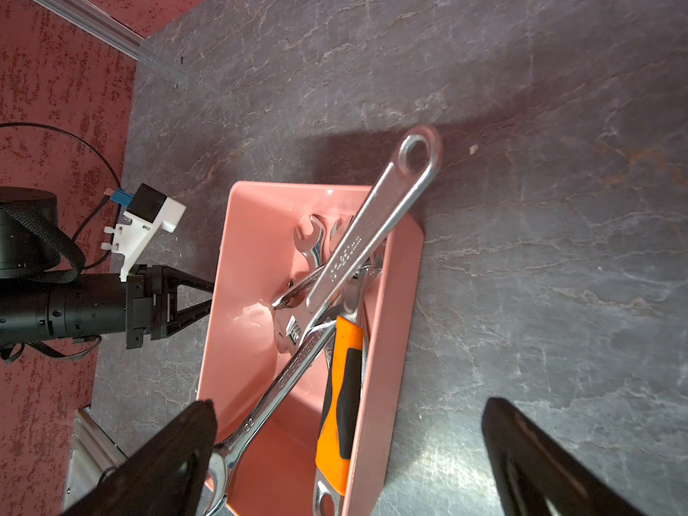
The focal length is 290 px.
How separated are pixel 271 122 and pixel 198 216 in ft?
0.571

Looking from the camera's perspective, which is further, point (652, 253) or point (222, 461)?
point (222, 461)

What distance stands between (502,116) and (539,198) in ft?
0.218

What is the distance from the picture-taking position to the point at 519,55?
21.7 cm

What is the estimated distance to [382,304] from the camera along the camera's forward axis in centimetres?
17.5

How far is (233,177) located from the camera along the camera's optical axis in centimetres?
39.1

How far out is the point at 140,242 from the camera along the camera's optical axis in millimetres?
295

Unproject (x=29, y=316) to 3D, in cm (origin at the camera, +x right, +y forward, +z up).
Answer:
(-26.9, 24.8, -4.7)

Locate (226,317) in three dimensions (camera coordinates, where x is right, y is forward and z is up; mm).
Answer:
(-109, 269, -51)

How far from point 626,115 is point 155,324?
16.63 inches

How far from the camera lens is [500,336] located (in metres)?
0.209

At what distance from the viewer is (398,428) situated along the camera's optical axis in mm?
244

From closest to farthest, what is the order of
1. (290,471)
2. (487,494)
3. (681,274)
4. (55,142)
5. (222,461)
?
(681,274) < (487,494) < (222,461) < (290,471) < (55,142)

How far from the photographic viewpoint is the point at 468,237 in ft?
0.741

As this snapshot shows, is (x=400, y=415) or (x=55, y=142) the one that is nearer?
(x=400, y=415)

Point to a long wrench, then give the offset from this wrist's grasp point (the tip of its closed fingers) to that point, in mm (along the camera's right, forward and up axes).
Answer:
(365,250), offset (13, 85, 53)

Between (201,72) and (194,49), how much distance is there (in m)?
0.051

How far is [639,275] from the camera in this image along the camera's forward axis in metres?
0.173

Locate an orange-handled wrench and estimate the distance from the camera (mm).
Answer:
(338, 401), 203 mm
